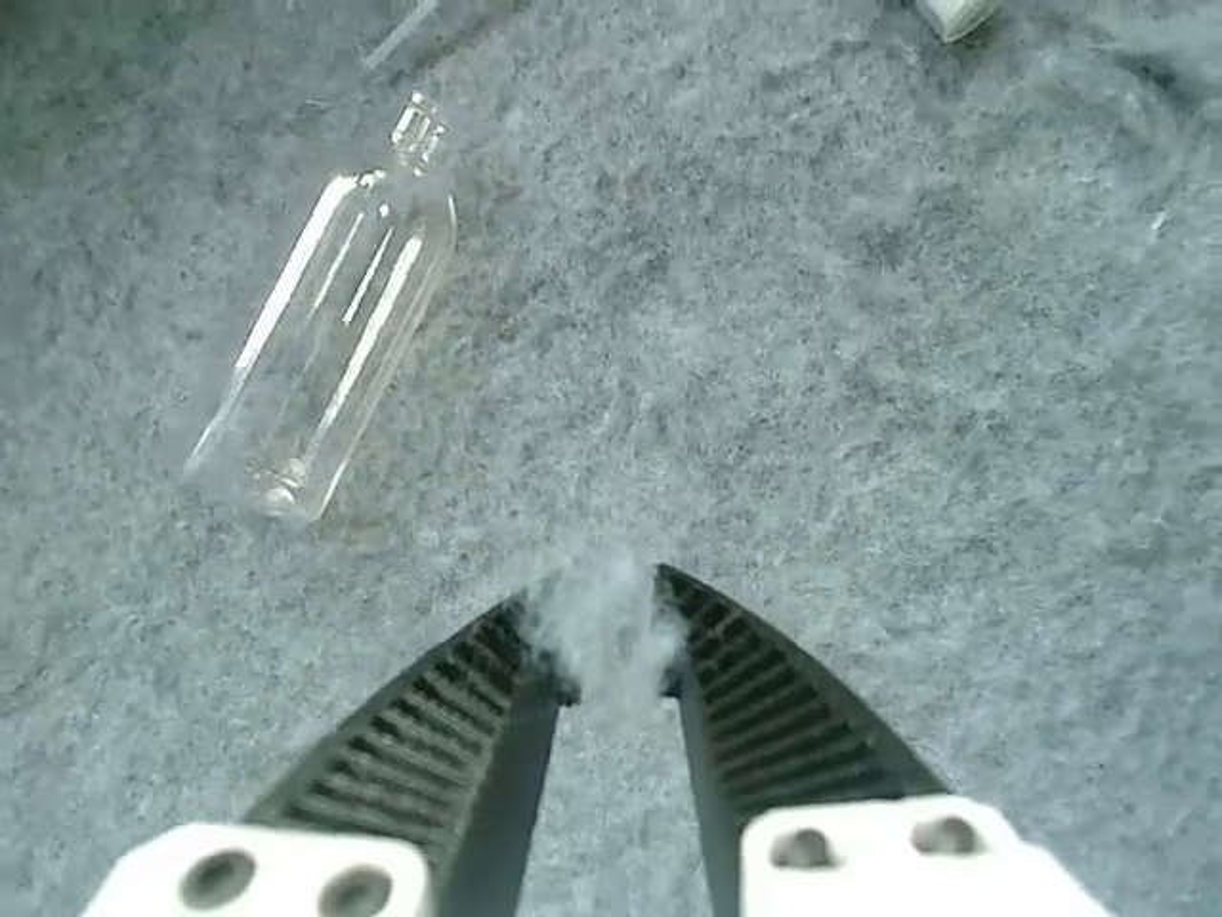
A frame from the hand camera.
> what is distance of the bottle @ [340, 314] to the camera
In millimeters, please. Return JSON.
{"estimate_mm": 248}
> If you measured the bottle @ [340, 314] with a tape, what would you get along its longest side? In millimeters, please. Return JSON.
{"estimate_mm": 123}
